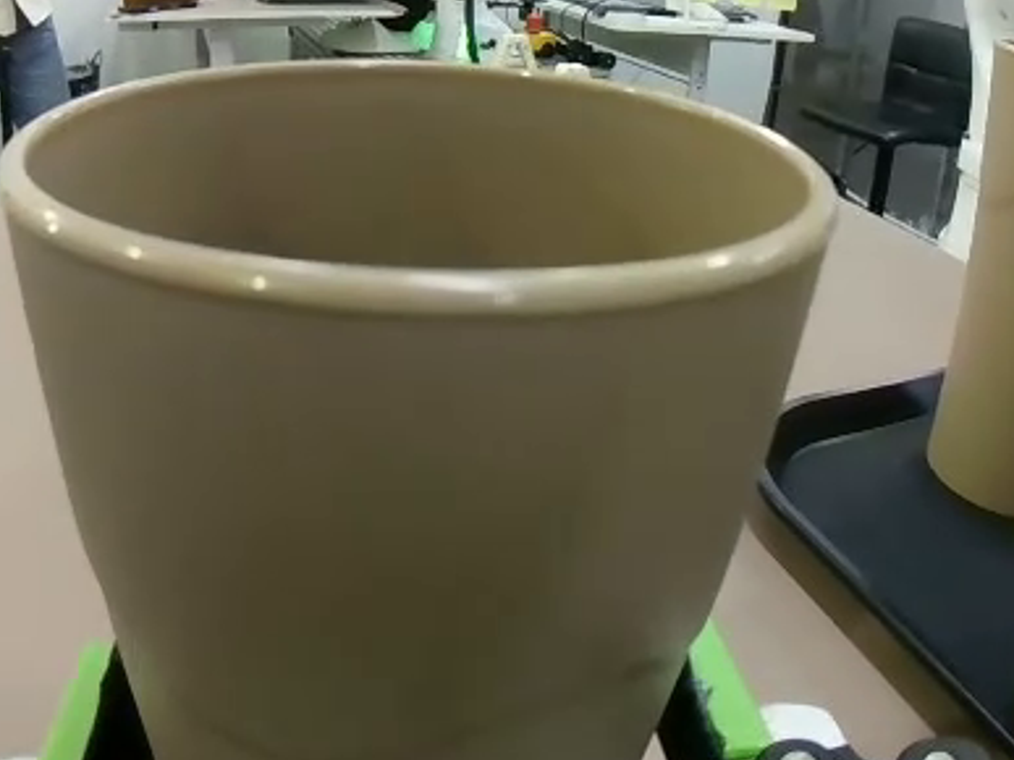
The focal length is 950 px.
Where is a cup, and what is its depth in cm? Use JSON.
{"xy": [415, 433], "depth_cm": 5.8}
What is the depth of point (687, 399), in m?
0.063
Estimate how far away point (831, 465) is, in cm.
31.8
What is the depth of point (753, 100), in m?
3.503
